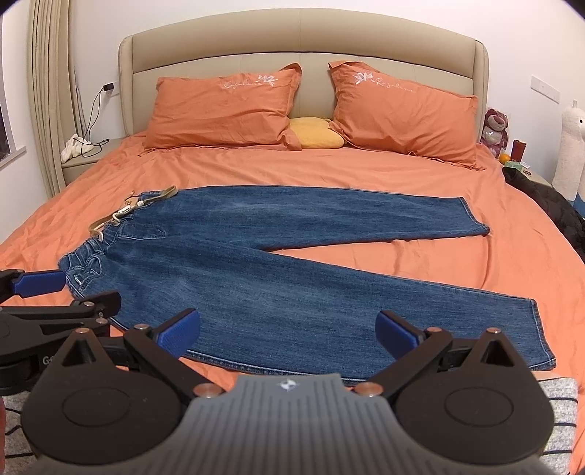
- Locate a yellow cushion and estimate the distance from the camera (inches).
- [316, 133], 39.2 inches
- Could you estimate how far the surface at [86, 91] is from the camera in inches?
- Approx. 49.0 inches.
